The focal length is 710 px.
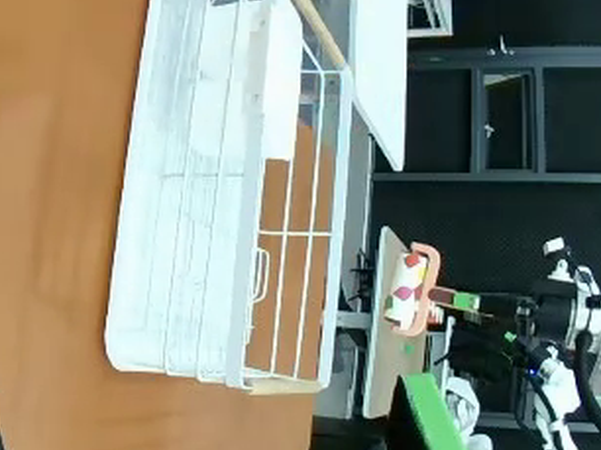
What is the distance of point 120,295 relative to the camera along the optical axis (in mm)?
639

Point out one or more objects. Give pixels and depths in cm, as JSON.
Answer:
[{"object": "cup", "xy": [411, 287], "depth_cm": 104.5}]

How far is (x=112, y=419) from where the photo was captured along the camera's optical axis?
0.650 metres

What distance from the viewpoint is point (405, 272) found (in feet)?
3.474

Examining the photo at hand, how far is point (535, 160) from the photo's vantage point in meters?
4.031

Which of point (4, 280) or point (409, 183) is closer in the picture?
point (4, 280)

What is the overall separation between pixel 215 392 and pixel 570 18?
394.7 centimetres

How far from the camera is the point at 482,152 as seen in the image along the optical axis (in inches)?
163.70

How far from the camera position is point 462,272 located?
4082 mm

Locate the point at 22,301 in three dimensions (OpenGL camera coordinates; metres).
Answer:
(-0.215, -0.062, -0.525)

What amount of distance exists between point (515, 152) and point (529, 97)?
1.146 ft

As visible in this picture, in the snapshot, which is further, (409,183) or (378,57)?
(409,183)

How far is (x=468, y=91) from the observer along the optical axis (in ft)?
13.900

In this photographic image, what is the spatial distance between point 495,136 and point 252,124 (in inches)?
147.21

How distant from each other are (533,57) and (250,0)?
3795mm

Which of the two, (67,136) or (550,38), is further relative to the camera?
(550,38)

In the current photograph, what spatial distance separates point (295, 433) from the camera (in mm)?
1189

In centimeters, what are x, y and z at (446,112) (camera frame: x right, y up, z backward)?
(90.4, 67.1, -426.5)
